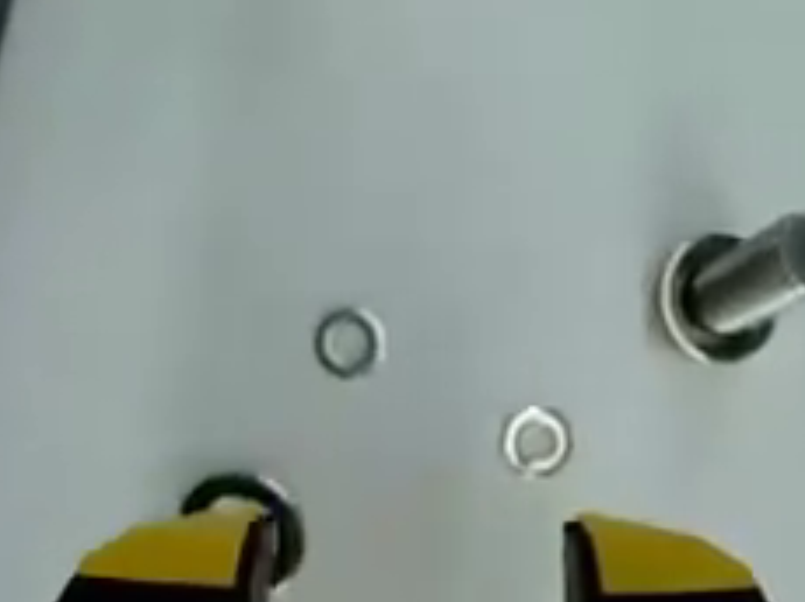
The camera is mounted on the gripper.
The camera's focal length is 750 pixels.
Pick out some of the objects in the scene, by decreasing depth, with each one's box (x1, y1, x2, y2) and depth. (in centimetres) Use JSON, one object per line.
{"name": "small metal ring", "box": [315, 304, 385, 382], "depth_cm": 20.1}
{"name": "metal bolt", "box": [500, 406, 570, 480], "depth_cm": 19.0}
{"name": "black rubber ring", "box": [178, 472, 304, 588], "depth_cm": 18.6}

